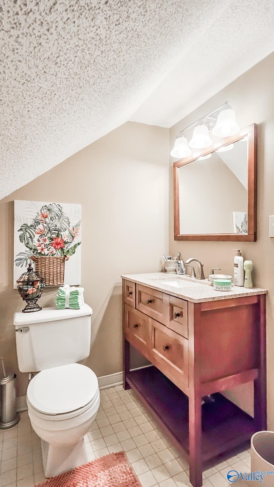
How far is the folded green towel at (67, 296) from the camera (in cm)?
180.8
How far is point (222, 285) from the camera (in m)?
1.490
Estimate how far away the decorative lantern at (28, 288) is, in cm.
174.3
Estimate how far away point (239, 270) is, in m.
1.590
